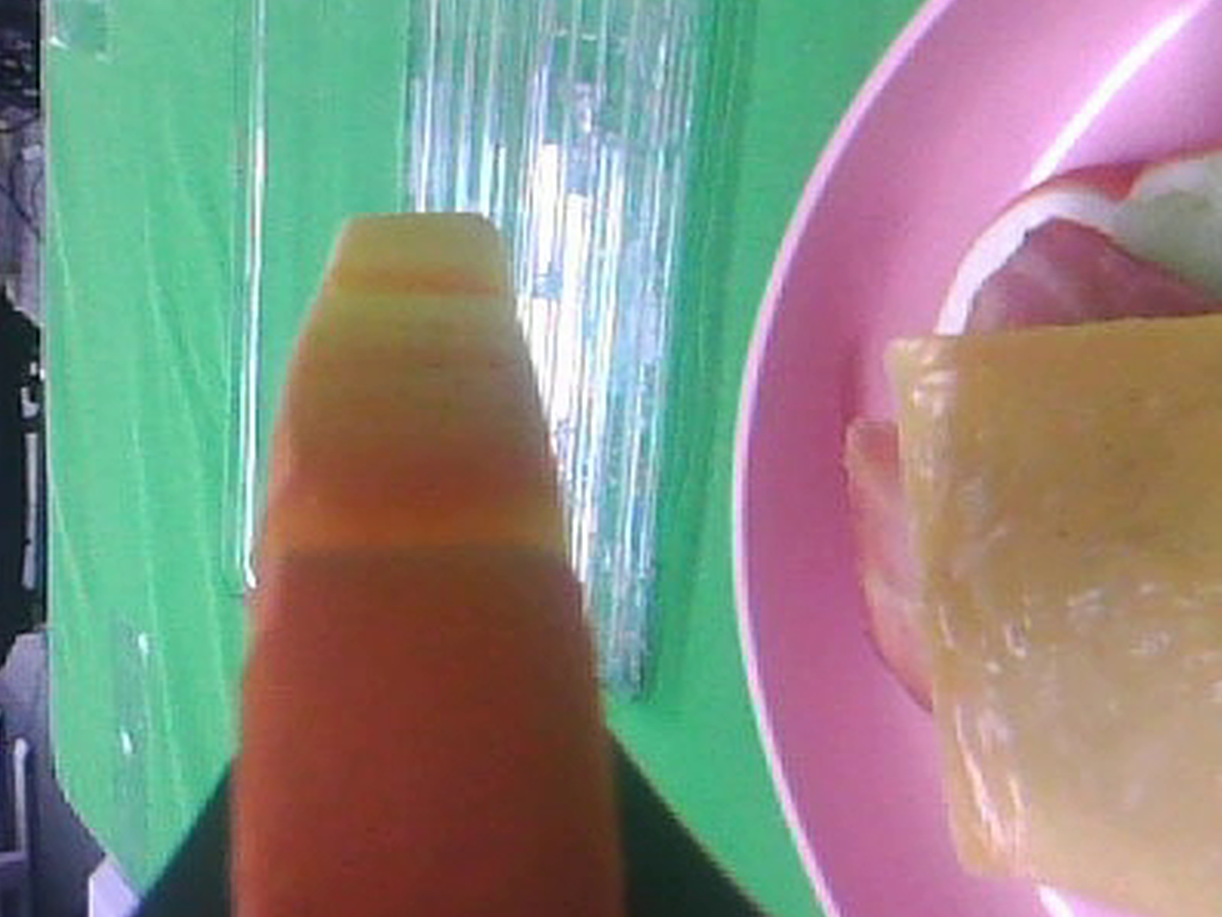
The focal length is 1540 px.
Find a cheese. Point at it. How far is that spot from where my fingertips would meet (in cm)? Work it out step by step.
Where the fingertips would meet: pixel (393, 854), depth ≈ 12.0 cm
Cheese: pixel (1146, 490), depth ≈ 19.9 cm
Forward = object depth - fingertip depth = 19.9 - 12.0 = 7.9 cm
Right of the fingertips ≈ 9.7 cm
Down from the fingertips ≈ -2.7 cm
Straight-line distance = √(forward² + right² + down²) = √(7.9² + 9.7² + (-2.7)²) = 12.8 cm
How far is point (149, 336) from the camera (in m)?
0.583
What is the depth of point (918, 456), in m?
0.228
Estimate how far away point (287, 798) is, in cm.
7.6
